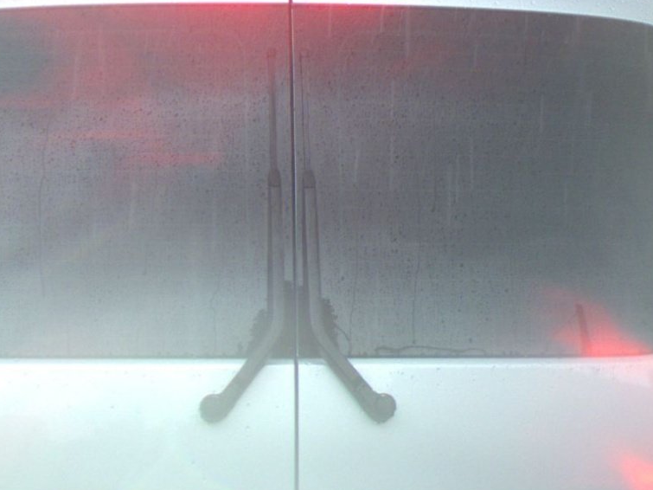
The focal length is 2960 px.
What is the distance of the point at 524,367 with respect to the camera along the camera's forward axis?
4754 millimetres

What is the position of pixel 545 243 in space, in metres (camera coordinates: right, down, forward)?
(0.35, 0.00, 4.80)

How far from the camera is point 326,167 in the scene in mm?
4729

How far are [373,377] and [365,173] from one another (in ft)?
1.05

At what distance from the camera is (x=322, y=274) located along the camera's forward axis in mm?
4727

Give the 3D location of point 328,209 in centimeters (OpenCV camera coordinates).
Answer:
(0, -6, 471)

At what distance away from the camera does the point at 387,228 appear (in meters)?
4.69

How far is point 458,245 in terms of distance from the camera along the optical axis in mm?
4779

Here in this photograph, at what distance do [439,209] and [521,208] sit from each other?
0.13 m

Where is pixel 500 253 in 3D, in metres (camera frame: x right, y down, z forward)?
(0.28, 0.01, 4.75)

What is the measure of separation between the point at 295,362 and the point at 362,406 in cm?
13

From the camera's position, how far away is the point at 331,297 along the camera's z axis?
458cm

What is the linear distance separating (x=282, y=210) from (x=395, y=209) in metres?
0.19

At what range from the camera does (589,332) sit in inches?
187

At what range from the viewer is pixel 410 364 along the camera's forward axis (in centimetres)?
473

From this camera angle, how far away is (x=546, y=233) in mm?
4779
